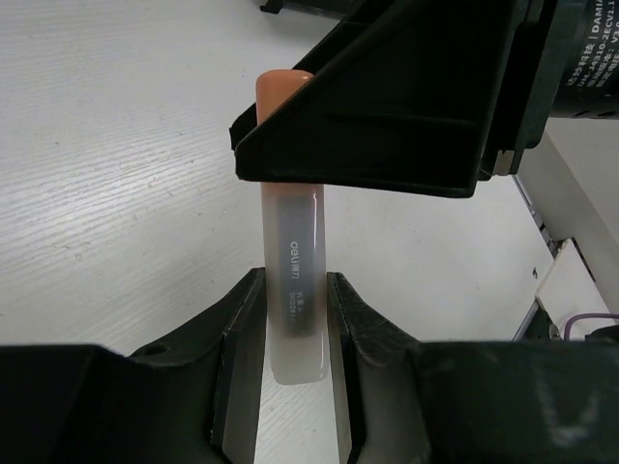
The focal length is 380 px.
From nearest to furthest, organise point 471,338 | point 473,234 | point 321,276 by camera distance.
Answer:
point 321,276, point 471,338, point 473,234

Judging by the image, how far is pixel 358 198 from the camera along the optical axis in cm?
37.7

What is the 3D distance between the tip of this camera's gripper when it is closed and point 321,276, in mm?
12

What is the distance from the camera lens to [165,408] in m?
0.052

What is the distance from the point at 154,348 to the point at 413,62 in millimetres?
105

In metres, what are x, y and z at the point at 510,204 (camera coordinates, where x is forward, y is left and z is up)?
(0.561, -0.295, 0.049)

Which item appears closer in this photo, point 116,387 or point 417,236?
point 116,387

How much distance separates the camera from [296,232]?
0.449 ft

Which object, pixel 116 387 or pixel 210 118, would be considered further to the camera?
pixel 210 118

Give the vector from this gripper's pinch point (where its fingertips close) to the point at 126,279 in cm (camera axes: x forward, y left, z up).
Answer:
(8.9, 11.2, -1.1)

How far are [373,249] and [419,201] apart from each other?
10.4 centimetres

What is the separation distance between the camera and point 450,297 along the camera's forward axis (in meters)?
0.421

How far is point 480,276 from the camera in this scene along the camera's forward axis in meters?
0.465

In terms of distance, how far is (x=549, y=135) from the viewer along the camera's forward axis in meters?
0.608

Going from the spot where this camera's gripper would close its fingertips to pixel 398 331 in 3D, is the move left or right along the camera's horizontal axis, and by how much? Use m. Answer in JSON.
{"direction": "right", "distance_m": 0.026}

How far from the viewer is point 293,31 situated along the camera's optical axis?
38.7 centimetres

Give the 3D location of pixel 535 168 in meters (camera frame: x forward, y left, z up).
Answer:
(0.640, -0.381, 0.117)

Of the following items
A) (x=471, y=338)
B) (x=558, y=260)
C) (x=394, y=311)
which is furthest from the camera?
(x=558, y=260)

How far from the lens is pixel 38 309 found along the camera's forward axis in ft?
0.683

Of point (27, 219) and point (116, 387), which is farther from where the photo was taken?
point (27, 219)

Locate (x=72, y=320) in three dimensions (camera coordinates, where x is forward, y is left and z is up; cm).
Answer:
(21.6, 13.9, -4.8)

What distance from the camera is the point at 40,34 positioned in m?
0.246

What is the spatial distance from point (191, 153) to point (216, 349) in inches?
9.50

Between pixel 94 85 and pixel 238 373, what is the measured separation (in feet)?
0.843

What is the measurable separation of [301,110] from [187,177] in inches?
7.09

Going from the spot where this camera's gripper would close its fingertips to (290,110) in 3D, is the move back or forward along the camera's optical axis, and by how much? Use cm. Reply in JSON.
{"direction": "back", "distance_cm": 2.7}

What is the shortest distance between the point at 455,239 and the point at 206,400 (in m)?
0.440
